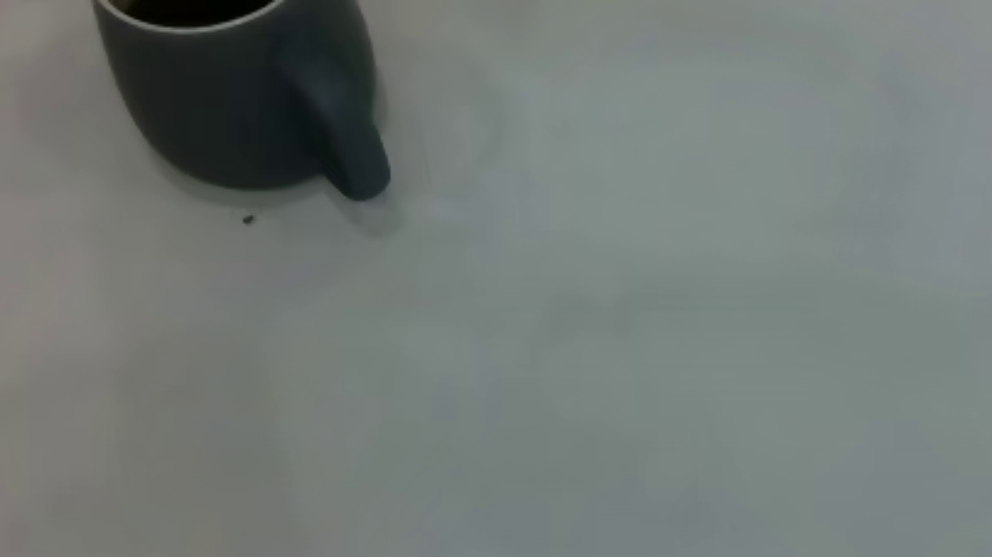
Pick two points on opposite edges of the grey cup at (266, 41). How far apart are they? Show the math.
True span ~ 9.2 cm
Edge pixels: (118, 87), (362, 12)
Span in pixels = sqrt((362 - 118)**2 + (87 - 12)**2) = 255 px
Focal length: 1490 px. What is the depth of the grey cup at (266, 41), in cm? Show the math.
Depth = focal length * true span / span in pixels = 1490 * 9.2 / 255 = 53.8 cm
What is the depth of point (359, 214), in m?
0.579
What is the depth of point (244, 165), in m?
0.572
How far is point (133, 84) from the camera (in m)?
0.545
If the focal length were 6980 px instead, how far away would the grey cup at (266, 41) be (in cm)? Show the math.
Depth = focal length * true span / span in pixels = 6980 * 9.2 / 255 = 251.8 cm
